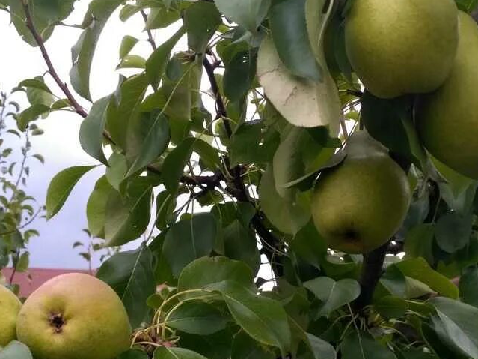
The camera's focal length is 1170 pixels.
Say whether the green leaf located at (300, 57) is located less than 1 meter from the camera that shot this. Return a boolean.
True
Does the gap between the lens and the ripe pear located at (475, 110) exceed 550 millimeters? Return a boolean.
True
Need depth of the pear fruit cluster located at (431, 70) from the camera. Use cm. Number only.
70.9
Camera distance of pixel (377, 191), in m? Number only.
0.807
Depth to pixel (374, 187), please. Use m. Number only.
0.806
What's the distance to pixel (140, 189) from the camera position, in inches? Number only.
36.5
